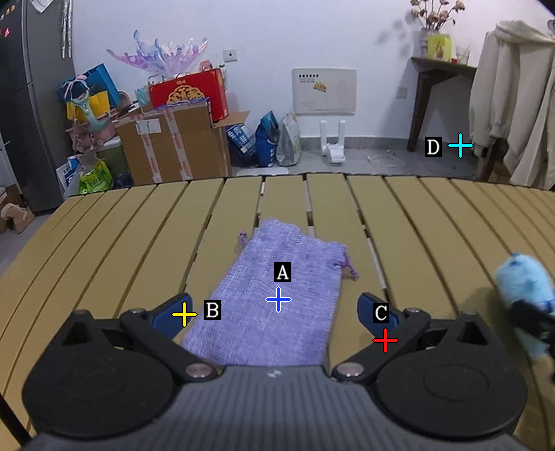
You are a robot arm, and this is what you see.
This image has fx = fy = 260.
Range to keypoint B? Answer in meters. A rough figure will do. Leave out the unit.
0.12
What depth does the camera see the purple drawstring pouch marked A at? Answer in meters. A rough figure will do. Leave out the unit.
0.19
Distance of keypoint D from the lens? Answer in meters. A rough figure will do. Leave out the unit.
1.73
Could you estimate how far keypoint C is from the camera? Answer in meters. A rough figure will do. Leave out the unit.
0.07
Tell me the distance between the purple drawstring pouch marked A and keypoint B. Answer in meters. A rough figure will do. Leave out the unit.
0.08
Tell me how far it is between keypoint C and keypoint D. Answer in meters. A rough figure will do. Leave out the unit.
2.40
